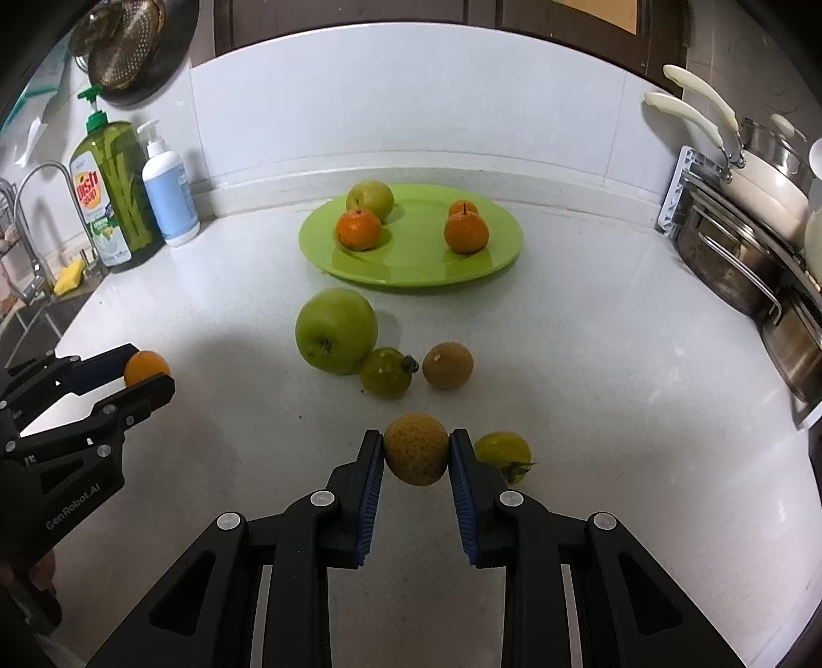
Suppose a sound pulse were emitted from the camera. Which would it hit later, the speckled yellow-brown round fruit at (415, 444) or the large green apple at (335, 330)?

the large green apple

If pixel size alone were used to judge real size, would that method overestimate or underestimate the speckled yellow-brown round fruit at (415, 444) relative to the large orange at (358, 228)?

overestimate

